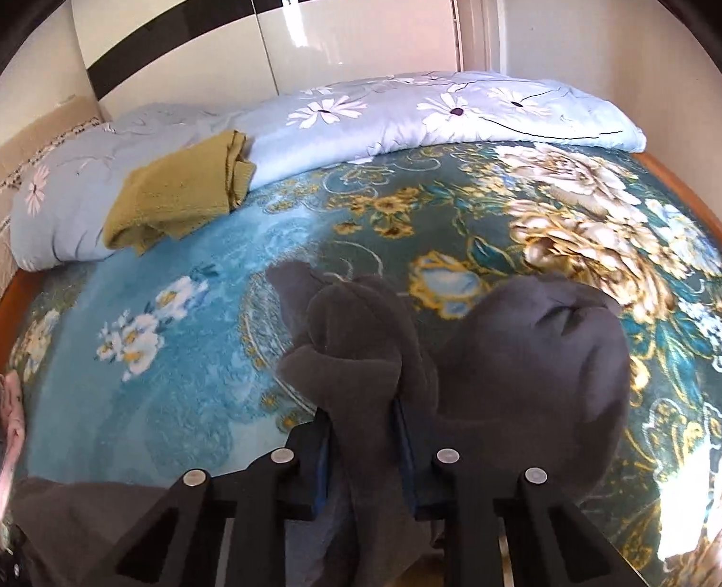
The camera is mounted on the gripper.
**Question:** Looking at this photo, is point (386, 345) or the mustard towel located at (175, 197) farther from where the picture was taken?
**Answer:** mustard towel located at (175, 197)

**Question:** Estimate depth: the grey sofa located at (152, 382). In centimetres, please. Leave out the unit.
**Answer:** not in the image

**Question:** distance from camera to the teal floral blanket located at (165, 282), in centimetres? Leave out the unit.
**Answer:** 35.6

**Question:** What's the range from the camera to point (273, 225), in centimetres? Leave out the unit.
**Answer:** 38.0

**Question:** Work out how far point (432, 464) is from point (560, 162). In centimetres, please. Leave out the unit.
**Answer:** 55.8

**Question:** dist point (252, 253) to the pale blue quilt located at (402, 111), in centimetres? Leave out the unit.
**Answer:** 38.0

